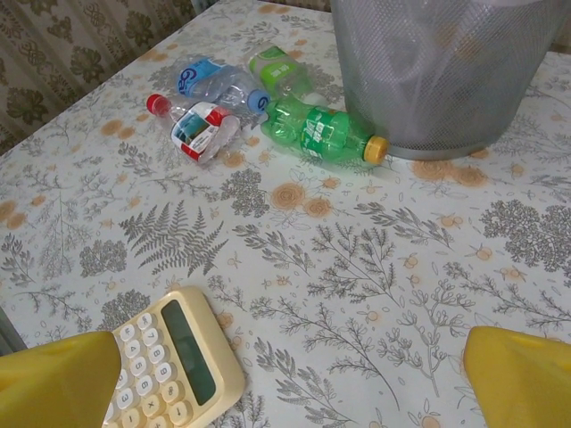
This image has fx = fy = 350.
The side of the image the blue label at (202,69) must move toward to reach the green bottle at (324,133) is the right.
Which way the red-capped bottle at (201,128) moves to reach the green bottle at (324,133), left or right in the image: right.
